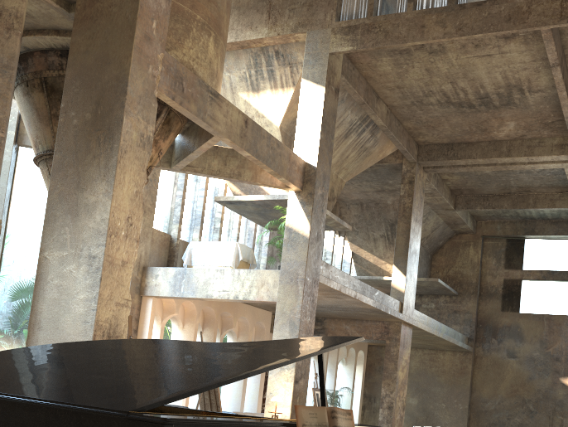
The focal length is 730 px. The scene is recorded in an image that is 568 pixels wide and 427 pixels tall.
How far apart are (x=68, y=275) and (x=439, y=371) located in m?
23.4

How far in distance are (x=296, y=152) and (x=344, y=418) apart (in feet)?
46.1

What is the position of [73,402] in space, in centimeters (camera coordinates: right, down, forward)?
(-53, 47, 177)

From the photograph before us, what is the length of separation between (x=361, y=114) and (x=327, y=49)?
4124 millimetres

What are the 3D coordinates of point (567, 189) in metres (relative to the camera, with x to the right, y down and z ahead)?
(9.79, -0.80, 25.44)

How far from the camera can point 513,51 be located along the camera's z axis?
1670 centimetres

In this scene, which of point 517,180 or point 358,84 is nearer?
point 358,84

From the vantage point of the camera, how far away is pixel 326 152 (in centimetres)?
1630

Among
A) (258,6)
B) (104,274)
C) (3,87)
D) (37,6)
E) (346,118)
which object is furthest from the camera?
(346,118)

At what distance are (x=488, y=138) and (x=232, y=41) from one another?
332 inches

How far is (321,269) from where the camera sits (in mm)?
16647

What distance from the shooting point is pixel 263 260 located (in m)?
23.1

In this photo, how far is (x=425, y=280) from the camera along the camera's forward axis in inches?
1090

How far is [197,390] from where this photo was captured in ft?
6.17

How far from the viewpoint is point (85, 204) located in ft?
30.3

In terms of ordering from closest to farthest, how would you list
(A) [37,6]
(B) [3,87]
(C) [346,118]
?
(B) [3,87] → (A) [37,6] → (C) [346,118]

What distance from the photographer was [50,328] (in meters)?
8.98

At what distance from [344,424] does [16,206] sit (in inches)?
2097

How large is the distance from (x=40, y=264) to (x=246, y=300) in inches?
290

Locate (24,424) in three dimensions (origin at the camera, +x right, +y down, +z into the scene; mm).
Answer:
(-673, 544, 1831)

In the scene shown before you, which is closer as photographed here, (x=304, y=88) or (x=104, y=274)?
(x=104, y=274)

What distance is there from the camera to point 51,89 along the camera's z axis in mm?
12128

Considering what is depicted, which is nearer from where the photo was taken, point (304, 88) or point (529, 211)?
point (304, 88)
